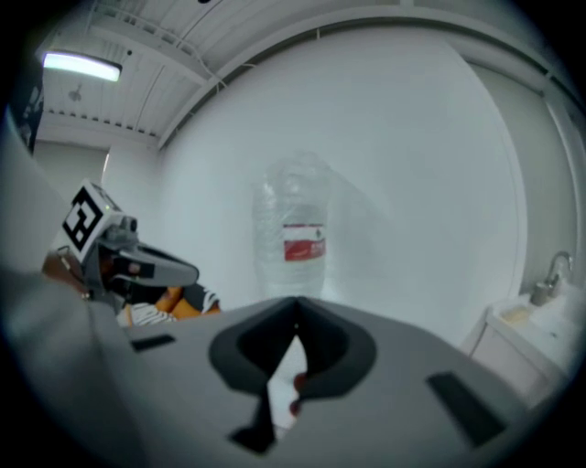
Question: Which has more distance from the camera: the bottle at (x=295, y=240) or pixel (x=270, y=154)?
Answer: Pixel (x=270, y=154).

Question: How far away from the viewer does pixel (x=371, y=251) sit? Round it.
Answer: Pixel (x=371, y=251) sits about 50 centimeters away.

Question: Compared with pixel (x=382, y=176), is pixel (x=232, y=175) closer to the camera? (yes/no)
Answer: no

